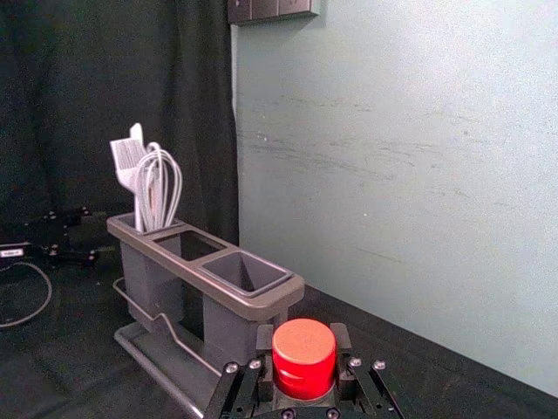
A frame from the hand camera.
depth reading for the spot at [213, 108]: 97 cm
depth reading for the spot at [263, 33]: 88 cm
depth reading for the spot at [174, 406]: 34 cm
